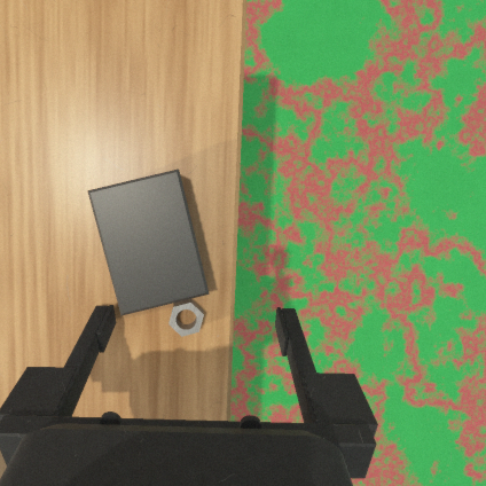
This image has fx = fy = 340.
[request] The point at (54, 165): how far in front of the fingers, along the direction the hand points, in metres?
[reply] Approx. 0.022m.
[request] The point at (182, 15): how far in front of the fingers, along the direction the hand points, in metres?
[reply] Approx. 0.047m.
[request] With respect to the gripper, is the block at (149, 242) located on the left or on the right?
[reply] Looks like left.
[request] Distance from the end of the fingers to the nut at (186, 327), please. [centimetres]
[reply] It measures 0.7cm.
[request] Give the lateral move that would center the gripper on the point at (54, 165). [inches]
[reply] 2.3in left, approximately.
